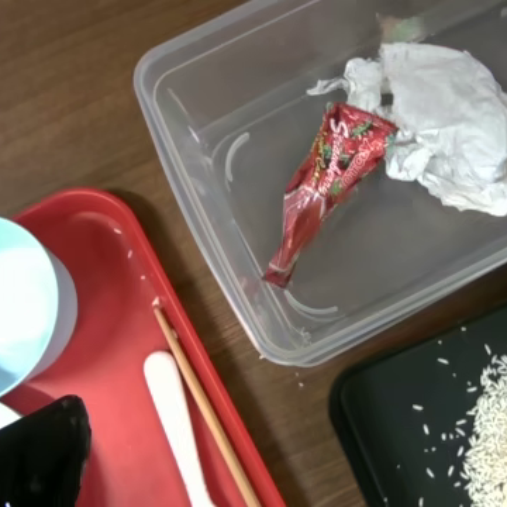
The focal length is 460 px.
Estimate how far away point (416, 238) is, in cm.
32.5
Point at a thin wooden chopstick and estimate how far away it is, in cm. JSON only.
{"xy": [193, 385], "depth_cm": 30.5}
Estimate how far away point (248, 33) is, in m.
0.26
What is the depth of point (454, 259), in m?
0.32
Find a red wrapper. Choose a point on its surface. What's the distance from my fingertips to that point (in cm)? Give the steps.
Where the fingertips would meet: pixel (306, 420), depth ≈ 9.5 cm
Red wrapper: pixel (347, 154), depth ≈ 31.6 cm
Forward = object depth - fingertip depth = 31.6 - 9.5 = 22.1 cm
Right of the fingertips ≈ 2.8 cm
Down from the fingertips ≈ -10.3 cm
Distance = √(forward² + right² + down²) = √(22.1² + 2.8² + (-10.3)²) = 24.5 cm
